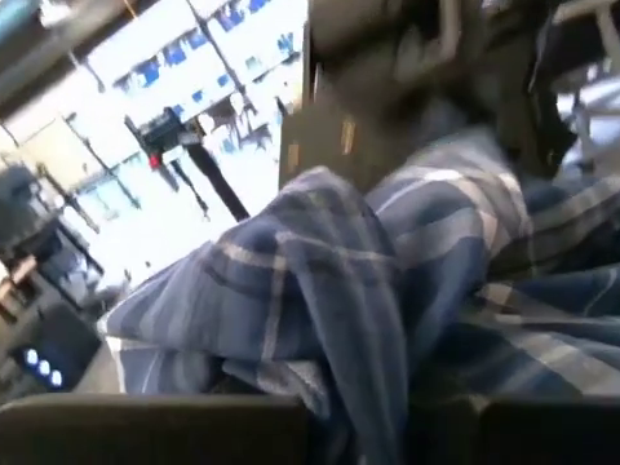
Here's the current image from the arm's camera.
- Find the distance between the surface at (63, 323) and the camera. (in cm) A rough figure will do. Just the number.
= 300
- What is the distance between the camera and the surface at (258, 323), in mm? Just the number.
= 76
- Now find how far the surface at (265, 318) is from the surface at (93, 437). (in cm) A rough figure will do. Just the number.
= 4
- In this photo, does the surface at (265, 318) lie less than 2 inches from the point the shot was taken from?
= No
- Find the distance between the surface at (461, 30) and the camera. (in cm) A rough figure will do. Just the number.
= 18
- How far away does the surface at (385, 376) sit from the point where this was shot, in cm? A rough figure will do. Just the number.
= 6
